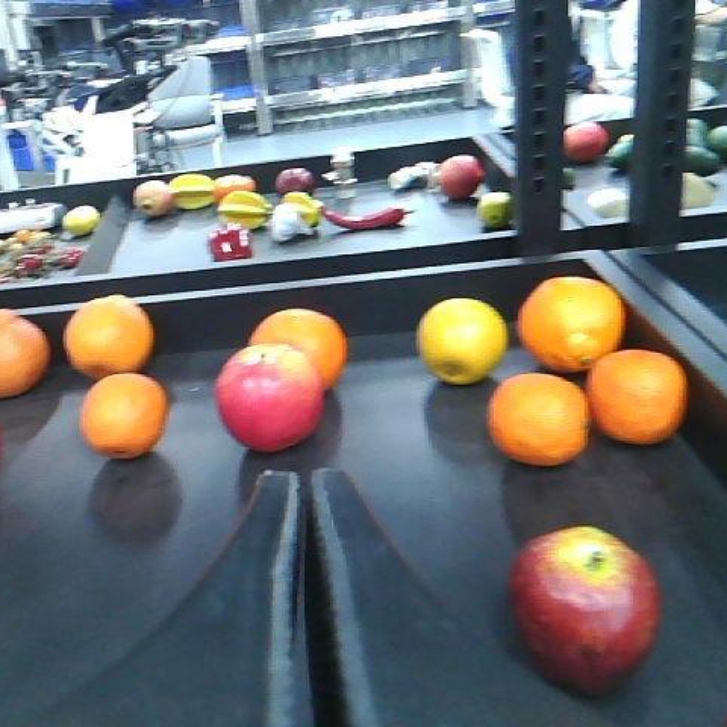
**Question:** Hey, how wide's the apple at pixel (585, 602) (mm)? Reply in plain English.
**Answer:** Width-wise, the apple at pixel (585, 602) comes in at 71 millimetres.

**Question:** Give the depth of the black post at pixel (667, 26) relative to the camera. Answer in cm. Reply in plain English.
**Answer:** The black post at pixel (667, 26) sits 76.3 centimetres from the camera.

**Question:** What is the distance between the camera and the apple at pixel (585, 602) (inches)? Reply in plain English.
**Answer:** From the lens, the apple at pixel (585, 602) is about 14.8 inches away.

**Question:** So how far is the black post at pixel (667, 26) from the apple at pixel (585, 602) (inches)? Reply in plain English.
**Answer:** The Euclidean distance from the black post at pixel (667, 26) to the apple at pixel (585, 602) measures 25.1 inches.

